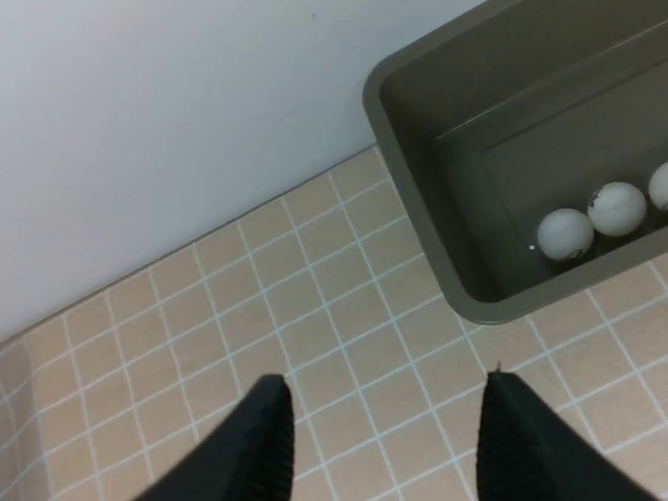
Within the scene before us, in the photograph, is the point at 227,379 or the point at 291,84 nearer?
the point at 291,84

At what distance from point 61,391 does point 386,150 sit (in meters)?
0.371

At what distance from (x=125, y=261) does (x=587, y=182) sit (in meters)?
0.408

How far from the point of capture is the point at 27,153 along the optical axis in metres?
0.469

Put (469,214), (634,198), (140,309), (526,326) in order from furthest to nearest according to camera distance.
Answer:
(140,309), (469,214), (526,326), (634,198)

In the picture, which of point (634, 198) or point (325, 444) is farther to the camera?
point (325, 444)

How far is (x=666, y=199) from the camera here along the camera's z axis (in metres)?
0.462

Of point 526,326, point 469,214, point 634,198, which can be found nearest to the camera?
point 634,198

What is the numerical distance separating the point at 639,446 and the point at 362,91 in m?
0.332

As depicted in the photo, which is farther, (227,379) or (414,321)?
(227,379)

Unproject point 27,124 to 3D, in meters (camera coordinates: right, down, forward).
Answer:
(-0.198, -0.081, 0.447)

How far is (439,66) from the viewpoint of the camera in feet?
1.664

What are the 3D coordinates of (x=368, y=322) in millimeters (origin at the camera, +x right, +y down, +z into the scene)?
(28, 59, 540)

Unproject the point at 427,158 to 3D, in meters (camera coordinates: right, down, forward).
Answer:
(0.076, -0.075, 0.543)

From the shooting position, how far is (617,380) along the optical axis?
18.23 inches

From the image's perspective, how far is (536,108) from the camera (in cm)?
54.8

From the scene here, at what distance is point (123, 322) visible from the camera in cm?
62.1

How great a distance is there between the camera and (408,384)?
1.680ft

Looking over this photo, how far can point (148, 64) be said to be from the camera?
43.9cm

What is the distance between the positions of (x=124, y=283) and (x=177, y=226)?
0.081 meters

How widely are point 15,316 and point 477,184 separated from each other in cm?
43.8

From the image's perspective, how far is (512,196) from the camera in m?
0.531

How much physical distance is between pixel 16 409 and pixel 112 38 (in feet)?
1.252
